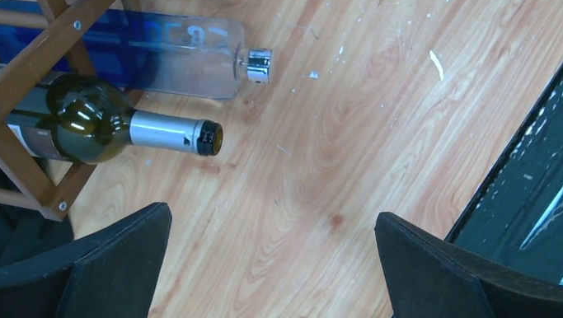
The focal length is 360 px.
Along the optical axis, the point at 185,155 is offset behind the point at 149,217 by 319 mm.
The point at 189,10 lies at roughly 432 mm from the camera.
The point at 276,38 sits 421 mm from the camera.
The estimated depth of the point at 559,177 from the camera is 388 mm.
